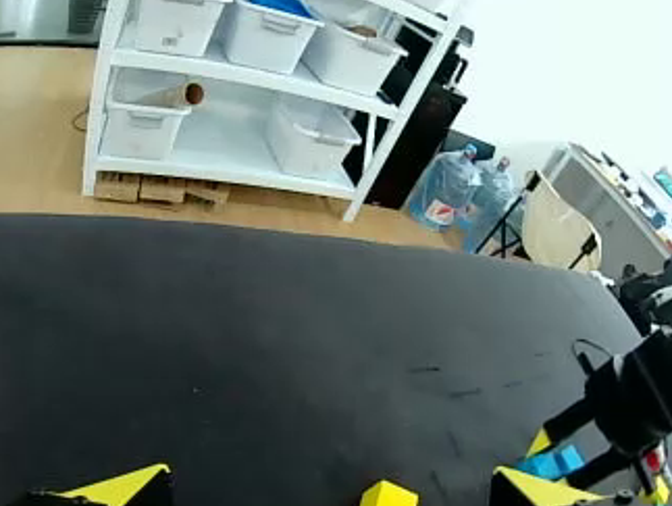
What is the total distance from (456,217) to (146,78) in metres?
1.572

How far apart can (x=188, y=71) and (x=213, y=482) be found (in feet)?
4.229

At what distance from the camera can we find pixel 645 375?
24.5cm

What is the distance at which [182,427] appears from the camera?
0.867 ft

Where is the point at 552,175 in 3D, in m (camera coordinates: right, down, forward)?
(1.558, -0.599, 2.884)

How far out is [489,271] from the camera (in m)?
0.618

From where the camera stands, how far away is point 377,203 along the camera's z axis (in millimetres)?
2105

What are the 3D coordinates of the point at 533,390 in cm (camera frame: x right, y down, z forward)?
(23.2, 15.4, 45.5)

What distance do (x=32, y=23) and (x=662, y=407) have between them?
3.363 meters

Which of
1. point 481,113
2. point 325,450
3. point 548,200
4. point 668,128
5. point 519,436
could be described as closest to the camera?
point 325,450

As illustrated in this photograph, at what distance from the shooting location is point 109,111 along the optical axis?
4.154ft

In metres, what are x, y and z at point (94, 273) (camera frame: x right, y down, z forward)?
(-0.200, 0.012, 0.326)

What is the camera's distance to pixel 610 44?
2388 mm

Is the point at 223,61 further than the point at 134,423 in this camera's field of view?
Yes

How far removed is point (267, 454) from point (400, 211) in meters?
1.984

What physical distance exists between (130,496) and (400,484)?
27.3 centimetres

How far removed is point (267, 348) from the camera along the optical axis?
349 millimetres

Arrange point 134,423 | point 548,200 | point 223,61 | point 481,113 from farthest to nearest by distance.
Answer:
point 481,113
point 548,200
point 223,61
point 134,423

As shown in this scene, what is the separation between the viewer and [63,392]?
0.242m

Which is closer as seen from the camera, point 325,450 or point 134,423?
point 134,423

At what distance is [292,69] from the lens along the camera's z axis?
140.6 cm

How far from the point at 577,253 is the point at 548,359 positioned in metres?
1.158
